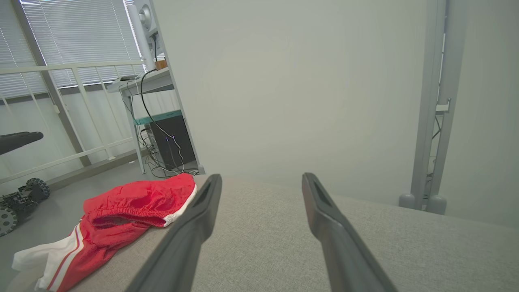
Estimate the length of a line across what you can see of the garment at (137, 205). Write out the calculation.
Real span: about 32.8 cm
Opposite edges: (46, 264), (187, 174)
Span in the image = sqrt((187 - 46)^2 + (264 - 174)^2) = 167 px
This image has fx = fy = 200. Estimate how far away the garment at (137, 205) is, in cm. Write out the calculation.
Depth = focal length * real span / span in the image = 200 * 32.8 / 167 = 39.3 cm
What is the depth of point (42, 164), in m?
1.760
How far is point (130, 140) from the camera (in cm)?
232.9
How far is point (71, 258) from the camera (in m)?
0.285
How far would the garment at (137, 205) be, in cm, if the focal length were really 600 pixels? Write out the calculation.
Depth = focal length * real span / span in the image = 600 * 32.8 / 167 = 117.8 cm
